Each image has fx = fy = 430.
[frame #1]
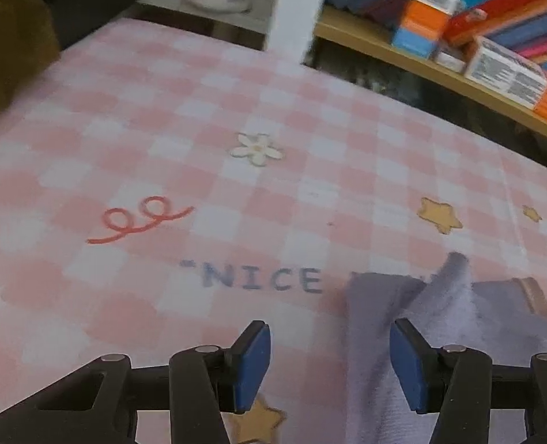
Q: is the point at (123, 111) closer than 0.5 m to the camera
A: yes
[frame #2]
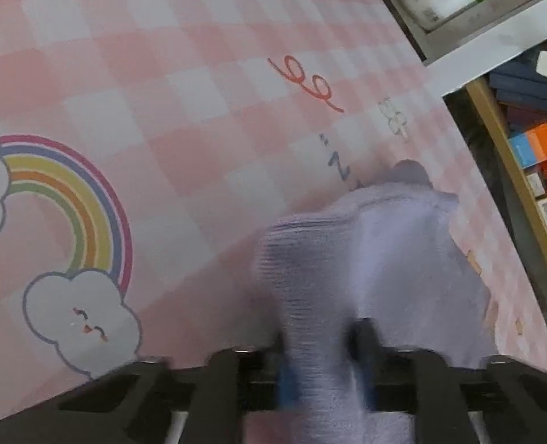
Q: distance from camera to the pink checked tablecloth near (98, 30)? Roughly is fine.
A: ~0.16 m
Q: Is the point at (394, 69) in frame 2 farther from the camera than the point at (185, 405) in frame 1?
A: yes
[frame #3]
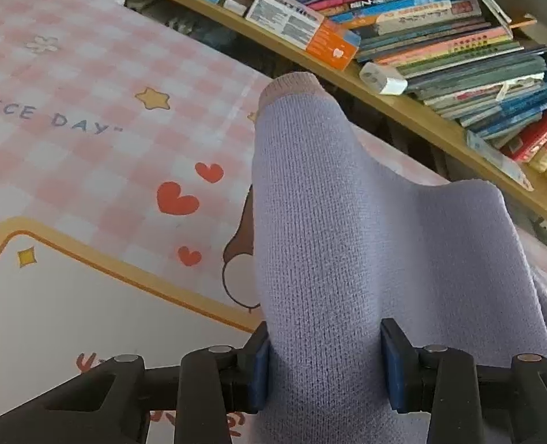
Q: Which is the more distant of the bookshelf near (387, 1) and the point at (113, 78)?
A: the bookshelf near (387, 1)
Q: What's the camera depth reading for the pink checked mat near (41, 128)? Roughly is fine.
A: ~0.30 m
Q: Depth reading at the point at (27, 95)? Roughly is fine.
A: ~0.32 m
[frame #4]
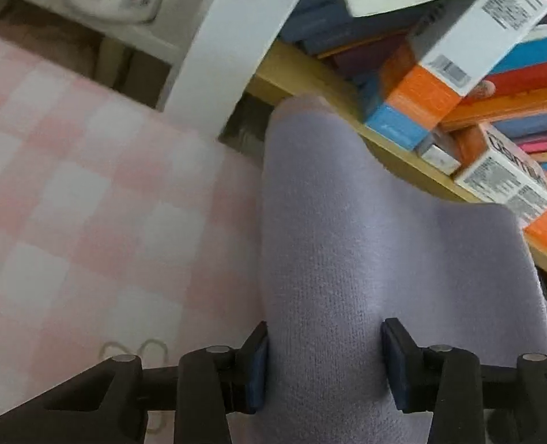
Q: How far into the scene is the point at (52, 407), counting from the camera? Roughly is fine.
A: ~0.07 m
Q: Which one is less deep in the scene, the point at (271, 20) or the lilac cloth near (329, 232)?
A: the lilac cloth near (329, 232)
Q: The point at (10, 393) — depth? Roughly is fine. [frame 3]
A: ~0.18 m
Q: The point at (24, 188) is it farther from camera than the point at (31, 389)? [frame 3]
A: yes
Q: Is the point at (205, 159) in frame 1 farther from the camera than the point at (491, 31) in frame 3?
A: no
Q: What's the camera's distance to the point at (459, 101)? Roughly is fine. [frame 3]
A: ~0.56 m
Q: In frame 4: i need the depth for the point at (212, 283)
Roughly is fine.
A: ~0.20 m
